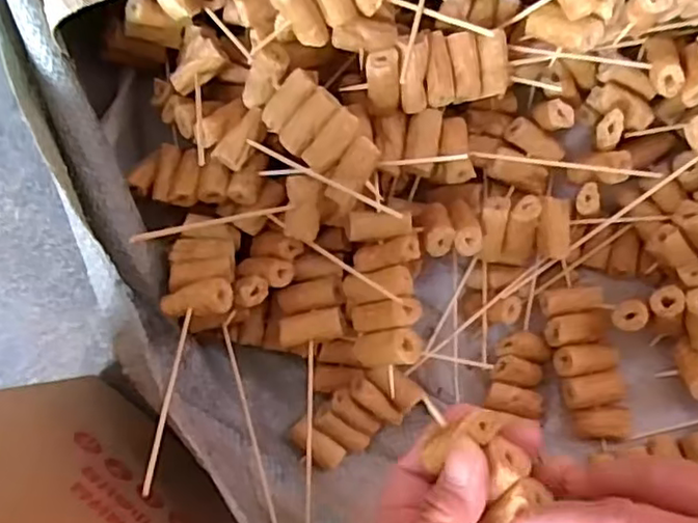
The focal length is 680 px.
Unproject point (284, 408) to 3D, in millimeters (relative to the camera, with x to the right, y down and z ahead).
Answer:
(-45, 103, 475)

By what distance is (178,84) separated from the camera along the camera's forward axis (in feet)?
1.396

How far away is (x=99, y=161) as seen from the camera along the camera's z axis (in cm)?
41.0

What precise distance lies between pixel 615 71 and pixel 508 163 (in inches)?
3.44

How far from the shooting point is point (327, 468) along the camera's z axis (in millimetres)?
449

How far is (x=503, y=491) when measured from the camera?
0.279m

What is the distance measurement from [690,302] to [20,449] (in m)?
0.374

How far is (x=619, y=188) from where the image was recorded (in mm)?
436

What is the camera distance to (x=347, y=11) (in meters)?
0.365

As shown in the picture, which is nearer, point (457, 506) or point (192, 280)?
point (457, 506)

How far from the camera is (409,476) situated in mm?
317

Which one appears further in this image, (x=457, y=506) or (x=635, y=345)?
(x=635, y=345)

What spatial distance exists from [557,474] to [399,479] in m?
0.074

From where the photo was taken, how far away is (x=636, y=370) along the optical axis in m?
0.440

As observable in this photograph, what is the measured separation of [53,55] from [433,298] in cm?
28.0

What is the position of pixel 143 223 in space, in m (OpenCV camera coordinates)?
(-0.133, -0.025, 0.440)

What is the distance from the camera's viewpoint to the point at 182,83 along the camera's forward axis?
42.6 cm

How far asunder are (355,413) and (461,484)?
18.3 centimetres

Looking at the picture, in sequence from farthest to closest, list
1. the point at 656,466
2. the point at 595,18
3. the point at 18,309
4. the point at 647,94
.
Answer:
the point at 18,309 → the point at 647,94 → the point at 595,18 → the point at 656,466

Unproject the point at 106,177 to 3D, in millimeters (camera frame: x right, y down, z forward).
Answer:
(-148, -51, 413)

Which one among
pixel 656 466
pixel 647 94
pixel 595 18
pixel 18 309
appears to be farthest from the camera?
pixel 18 309

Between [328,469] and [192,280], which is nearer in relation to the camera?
[192,280]

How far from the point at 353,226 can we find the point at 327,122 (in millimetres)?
64
